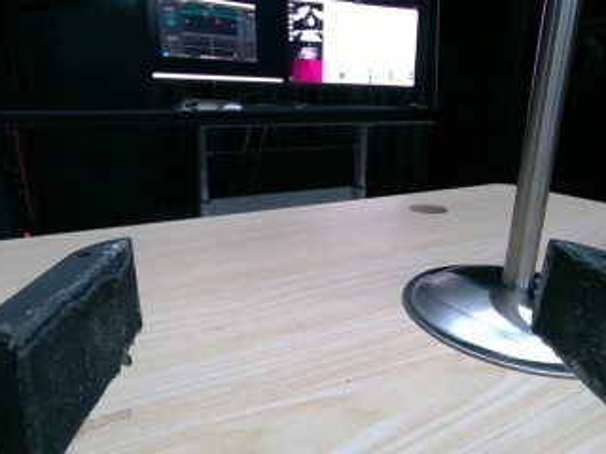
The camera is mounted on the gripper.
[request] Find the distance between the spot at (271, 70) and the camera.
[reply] 111.0 cm
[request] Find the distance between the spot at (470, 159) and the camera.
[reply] 131.0 cm
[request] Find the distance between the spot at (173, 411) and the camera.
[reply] 19.1 cm
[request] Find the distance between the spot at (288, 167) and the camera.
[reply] 135.7 cm
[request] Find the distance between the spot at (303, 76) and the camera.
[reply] 113.8 cm
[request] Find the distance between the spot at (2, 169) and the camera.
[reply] 105.5 cm
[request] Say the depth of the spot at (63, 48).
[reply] 106.0 cm
